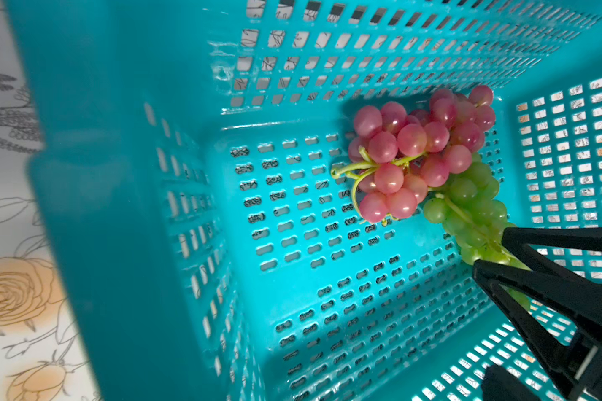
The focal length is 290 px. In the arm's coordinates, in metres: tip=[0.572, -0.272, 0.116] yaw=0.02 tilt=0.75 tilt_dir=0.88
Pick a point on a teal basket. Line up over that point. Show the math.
Teal basket: pixel (292, 337)
Spot straight below the gripper: (266, 320)
Gap right in the image ≈ 0.018 m
Gap up in the image ≈ -0.012 m
Image right, in the arm's axes = (cos(yaw), sin(yaw)) = (cos(0.02), sin(0.02)) = (1.000, 0.020)
Image up, in the arm's axes = (-sin(yaw), cos(yaw)) = (-0.020, 1.000)
Move = gap right × image right + gap up × image up = 0.018 × (1.000, 0.020) + (-0.012) × (-0.020, 1.000) = (0.018, -0.012) m
Goal = tip + move = (0.572, -0.272) + (0.018, -0.012) = (0.590, -0.284) m
Length of the move = √(0.018² + (-0.012)²) = 0.022 m
Lined up to begin with (within 0.02 m)? 0.022 ≥ 0.02, so no
